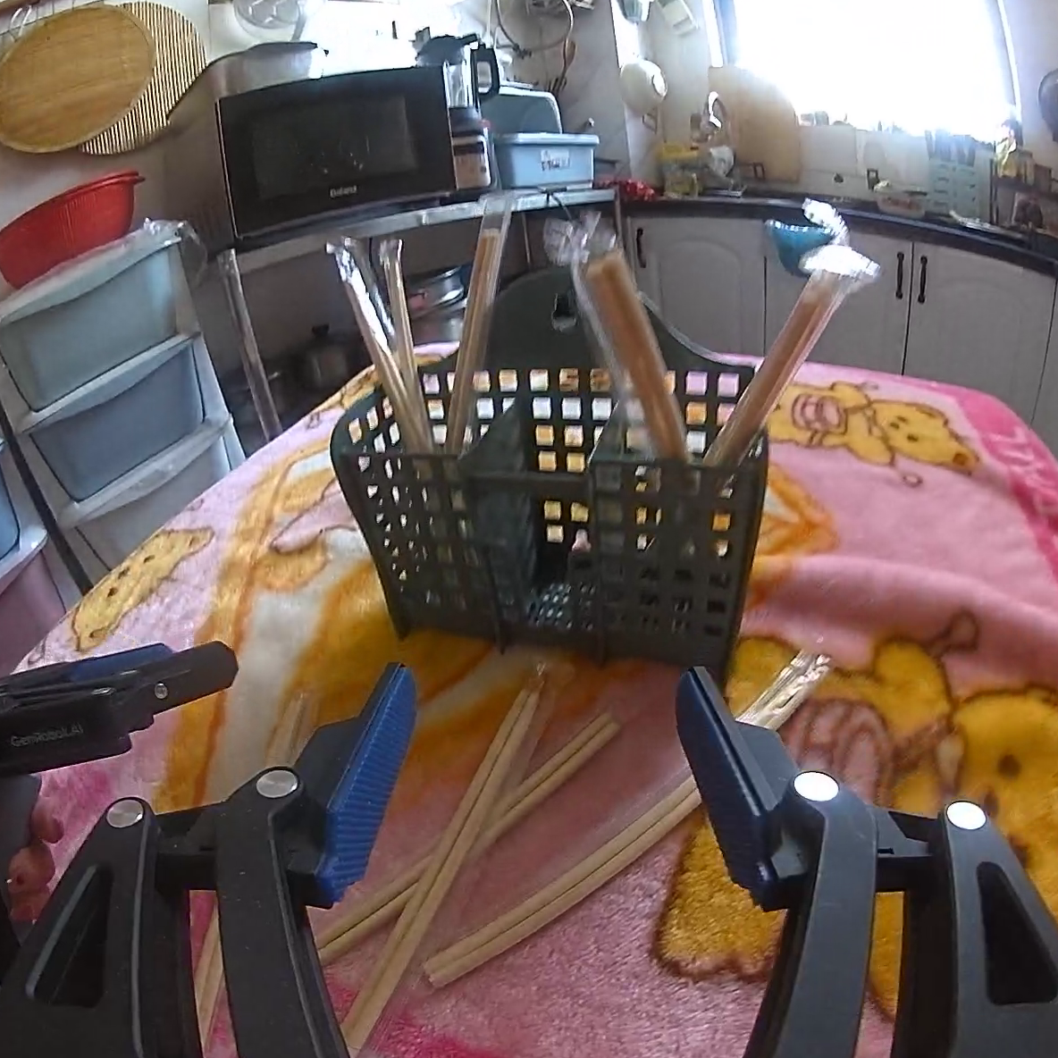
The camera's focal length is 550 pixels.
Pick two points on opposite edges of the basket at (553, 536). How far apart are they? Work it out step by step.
Actual size: about 16.6 cm
Edges: (525, 643), (571, 290)
Size in pixels = sqrt((571 - 525)^2 + (643 - 290)^2) = 356 px
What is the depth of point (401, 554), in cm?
25.3
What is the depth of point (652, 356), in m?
0.151
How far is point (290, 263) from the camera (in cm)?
105.8
